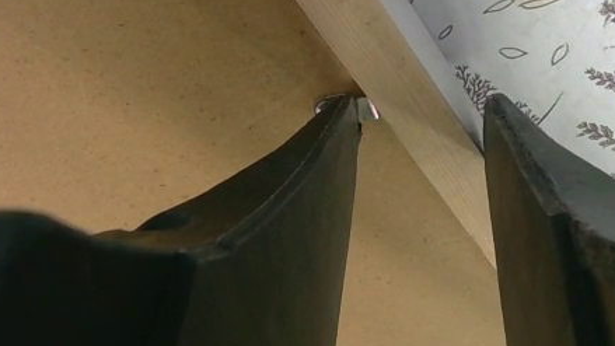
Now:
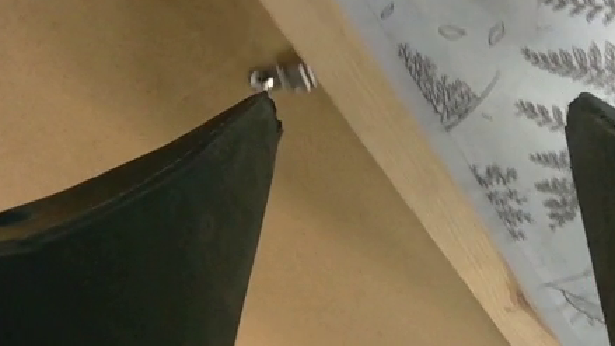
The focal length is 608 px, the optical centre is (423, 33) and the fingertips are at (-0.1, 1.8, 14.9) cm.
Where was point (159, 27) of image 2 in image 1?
[219, 56]
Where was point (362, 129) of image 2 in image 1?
[422, 157]
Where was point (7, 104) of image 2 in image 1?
[70, 133]
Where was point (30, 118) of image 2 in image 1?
[93, 147]
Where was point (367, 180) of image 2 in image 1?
[427, 206]
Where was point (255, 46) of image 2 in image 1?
[322, 75]
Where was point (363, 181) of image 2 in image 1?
[423, 207]
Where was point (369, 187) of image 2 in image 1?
[429, 213]
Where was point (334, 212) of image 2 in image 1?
[395, 236]
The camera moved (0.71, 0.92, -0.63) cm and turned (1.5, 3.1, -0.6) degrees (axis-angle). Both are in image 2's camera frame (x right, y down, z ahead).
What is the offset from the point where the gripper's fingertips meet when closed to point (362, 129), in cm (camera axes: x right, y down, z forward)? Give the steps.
Same point in image 1: (422, 157)
Lens distortion: small
Corrected for the turn = (422, 157) rotated by (-1.5, -3.1, 0.6) degrees = (388, 174)
Parallax in y = 174 - 129 = 45 px
Pixels from centre = 174 - 33 = 141 px
Depth = (focal length * move down - pixels from centre * move ahead) / parallax = (608 * 0.92 - 141 * (-0.63)) / 45 = (559.36 - (-88.83)) / 45 = 648.19 / 45 = 14.4 cm
Right of the camera = (x - centre x) * depth / focal length = (362 - 423) * 14.4 / 608 = -1.4 cm
Down from the camera = (y - centre y) * depth / focal length = (129 - 33) * 14.4 / 608 = 2.3 cm
From the fingertips = (right, down, depth) - fingertips = (-1.4, 2.3, 14.4) - (-0.1, 1.8, 14.9) = (-1.3, 0.5, -0.5) cm
If I closed now, would that point be between the fingertips? yes
